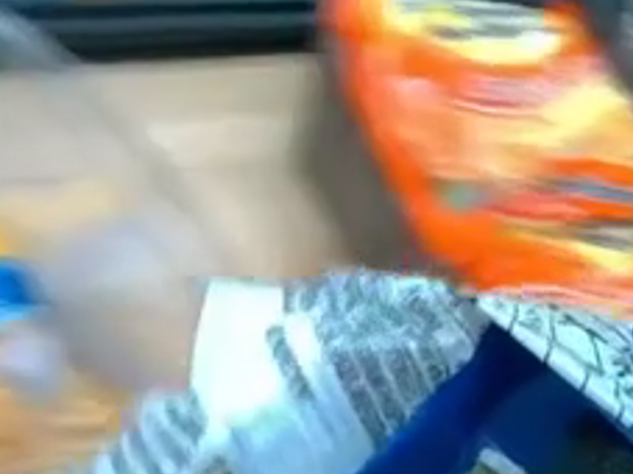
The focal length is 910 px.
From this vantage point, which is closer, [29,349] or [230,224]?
[29,349]

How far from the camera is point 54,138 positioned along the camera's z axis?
379 millimetres

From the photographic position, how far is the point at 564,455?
0.079 metres

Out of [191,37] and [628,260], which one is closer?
[628,260]

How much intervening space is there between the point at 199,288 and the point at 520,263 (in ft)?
0.399

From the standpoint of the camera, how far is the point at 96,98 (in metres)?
0.393

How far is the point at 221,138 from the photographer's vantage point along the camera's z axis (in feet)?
1.312

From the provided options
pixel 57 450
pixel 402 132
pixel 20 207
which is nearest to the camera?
pixel 57 450

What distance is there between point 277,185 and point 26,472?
0.164m

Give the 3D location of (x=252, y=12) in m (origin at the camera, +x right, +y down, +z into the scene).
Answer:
(-0.026, -0.099, 0.418)

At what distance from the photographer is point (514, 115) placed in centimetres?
33.3

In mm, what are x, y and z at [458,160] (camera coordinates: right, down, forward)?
(50, -27, 317)

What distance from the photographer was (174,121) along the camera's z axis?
0.398 m

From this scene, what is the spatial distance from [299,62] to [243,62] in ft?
0.086

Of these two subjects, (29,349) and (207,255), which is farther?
(207,255)

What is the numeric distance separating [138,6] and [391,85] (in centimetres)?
12.5

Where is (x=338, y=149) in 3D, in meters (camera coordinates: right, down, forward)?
(0.011, -0.036, 0.379)

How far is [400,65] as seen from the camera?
13.01 inches

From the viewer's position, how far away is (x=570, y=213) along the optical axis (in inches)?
13.28

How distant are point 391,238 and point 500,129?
6.2 cm

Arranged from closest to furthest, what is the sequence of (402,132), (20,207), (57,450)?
1. (57,450)
2. (402,132)
3. (20,207)

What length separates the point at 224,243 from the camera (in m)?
0.375

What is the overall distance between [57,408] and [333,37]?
6.25 inches
